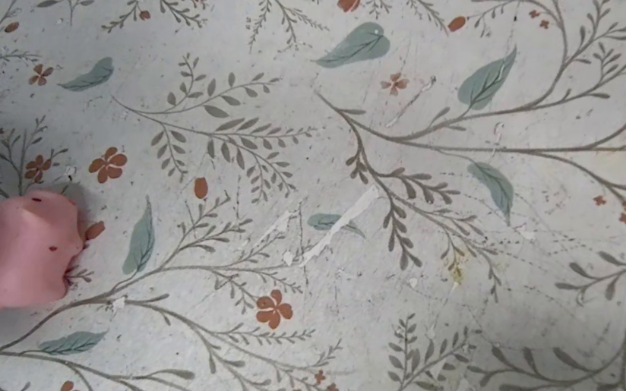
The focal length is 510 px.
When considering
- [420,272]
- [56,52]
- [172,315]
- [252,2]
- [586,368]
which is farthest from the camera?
[56,52]

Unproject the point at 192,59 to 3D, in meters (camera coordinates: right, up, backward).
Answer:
(-0.053, 0.058, -0.261)

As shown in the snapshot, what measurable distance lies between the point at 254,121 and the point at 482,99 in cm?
9.9

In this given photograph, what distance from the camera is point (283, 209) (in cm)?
21.5

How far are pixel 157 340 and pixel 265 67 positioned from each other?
11.9cm

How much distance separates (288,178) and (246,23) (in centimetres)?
8.2

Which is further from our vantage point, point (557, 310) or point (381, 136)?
point (381, 136)

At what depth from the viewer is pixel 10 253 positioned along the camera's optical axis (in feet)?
0.71

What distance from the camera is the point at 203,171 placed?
23.5 centimetres

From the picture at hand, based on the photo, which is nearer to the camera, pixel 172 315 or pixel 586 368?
pixel 586 368

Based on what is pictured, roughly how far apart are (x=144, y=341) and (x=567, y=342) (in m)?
0.16

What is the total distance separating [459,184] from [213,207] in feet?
0.34

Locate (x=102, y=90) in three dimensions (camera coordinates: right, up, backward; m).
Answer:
(-0.096, 0.044, -0.271)

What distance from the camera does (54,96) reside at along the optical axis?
278mm

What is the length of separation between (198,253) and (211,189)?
2.7 centimetres

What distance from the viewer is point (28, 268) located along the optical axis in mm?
216

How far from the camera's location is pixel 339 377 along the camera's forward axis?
0.596 ft

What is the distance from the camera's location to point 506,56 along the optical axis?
0.689 feet

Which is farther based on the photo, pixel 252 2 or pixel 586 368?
pixel 252 2

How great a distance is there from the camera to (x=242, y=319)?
0.664 ft

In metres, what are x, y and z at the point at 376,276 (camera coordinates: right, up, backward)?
(0.025, -0.029, -0.192)

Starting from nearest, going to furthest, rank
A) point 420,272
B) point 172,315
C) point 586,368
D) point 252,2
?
point 586,368
point 420,272
point 172,315
point 252,2

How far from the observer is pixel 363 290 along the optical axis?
19.1cm
